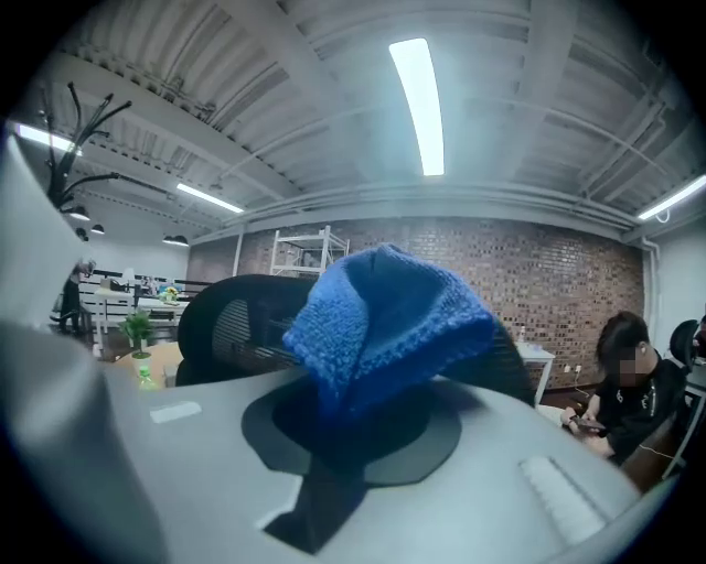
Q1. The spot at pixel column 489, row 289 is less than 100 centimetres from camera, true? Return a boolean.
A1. false

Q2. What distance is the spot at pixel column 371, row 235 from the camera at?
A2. 253 centimetres

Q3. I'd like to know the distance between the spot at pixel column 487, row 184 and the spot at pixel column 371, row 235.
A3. 170 centimetres

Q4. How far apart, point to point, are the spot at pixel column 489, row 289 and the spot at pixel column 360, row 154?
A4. 224 centimetres

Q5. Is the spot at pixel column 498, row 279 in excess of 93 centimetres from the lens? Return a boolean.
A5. true

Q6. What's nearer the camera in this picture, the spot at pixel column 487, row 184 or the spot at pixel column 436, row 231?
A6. the spot at pixel column 487, row 184

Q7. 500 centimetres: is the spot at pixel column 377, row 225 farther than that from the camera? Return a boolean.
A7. false

